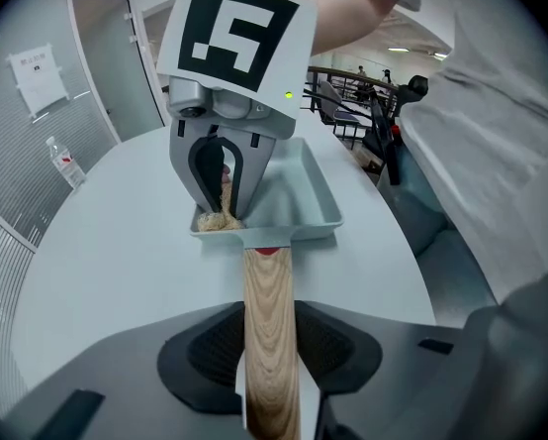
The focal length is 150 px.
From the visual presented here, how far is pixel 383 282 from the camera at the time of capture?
0.458 ft

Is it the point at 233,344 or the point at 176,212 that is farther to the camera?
the point at 176,212

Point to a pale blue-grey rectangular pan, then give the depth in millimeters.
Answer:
(297, 205), 207 millimeters

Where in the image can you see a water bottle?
(61, 163)

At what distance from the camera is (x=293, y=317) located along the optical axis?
0.098m

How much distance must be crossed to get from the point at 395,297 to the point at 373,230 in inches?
3.59

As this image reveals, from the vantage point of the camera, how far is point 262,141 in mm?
119

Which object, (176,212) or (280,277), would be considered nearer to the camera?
(280,277)

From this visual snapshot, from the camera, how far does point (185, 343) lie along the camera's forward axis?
0.046m

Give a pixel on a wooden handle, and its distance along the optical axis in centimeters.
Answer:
[270, 333], 9.0 centimeters

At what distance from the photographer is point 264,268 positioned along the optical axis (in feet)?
0.403

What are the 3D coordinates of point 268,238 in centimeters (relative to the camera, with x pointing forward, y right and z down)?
(13.6, -0.5, 1.7)

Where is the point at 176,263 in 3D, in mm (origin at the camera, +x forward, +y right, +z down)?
(154, -117, 51)

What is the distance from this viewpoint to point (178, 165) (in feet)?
0.420

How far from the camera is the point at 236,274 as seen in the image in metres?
0.150

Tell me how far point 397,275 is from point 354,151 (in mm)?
1724

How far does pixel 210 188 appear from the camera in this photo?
0.152 m

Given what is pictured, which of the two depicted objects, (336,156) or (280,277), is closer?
(280,277)

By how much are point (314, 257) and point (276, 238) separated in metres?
0.056

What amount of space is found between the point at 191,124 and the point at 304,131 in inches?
13.46
